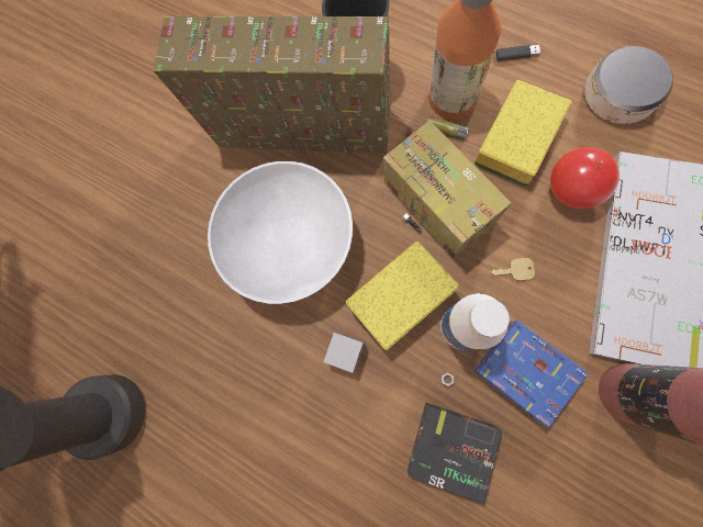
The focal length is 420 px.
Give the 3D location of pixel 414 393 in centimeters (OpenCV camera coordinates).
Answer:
(7.0, 14.5, 46.3)

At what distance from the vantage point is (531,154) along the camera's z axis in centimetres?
47.0

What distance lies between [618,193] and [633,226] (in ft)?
0.132

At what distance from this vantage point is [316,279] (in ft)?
1.571

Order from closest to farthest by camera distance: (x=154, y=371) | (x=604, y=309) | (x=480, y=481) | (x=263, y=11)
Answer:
(x=480, y=481) → (x=604, y=309) → (x=154, y=371) → (x=263, y=11)

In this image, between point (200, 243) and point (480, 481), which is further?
point (200, 243)

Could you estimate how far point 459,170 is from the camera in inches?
17.18

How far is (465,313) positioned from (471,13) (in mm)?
274

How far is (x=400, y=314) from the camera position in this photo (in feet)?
1.452

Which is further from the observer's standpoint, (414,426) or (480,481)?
(414,426)

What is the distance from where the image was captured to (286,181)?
1.621 feet

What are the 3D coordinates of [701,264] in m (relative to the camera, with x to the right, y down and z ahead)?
(0.375, 0.001, 0.447)

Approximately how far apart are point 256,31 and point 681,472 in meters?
0.606

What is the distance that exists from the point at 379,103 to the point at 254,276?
0.775ft

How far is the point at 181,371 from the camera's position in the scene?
49.4 centimetres

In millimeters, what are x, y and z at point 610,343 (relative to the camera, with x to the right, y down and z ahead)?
(273, 84, 440)

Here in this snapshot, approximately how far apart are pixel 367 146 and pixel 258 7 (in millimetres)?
278

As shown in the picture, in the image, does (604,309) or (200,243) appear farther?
(200,243)

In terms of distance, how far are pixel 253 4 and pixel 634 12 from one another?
505mm

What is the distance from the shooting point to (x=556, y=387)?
0.422 metres

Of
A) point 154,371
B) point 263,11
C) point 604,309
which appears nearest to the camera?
point 604,309

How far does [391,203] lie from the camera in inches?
20.10

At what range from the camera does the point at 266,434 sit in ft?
1.542
